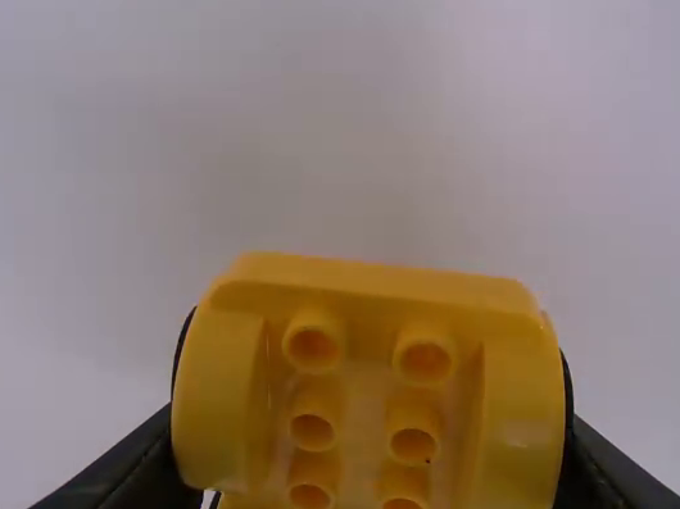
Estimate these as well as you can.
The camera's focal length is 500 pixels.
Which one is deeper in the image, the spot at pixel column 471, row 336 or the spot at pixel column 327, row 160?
the spot at pixel column 327, row 160

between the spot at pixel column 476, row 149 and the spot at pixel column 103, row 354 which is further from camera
the spot at pixel column 103, row 354

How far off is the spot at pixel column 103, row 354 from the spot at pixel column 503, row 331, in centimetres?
15.4 centimetres

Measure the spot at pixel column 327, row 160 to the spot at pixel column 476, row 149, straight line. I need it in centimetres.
4.2 centimetres

